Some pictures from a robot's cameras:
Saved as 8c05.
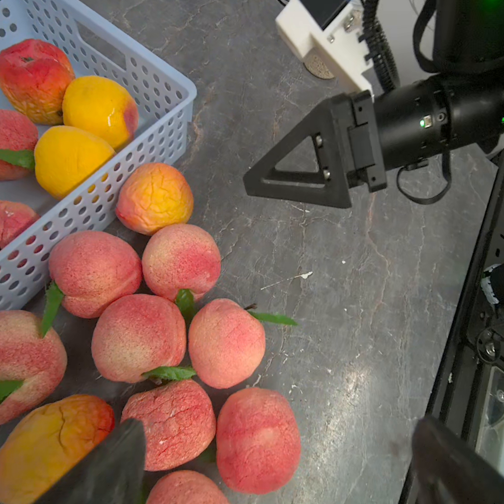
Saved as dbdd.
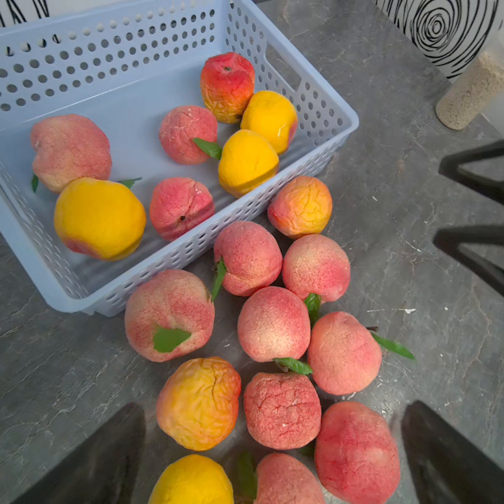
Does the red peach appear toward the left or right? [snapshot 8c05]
left
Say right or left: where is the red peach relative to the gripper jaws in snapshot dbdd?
left
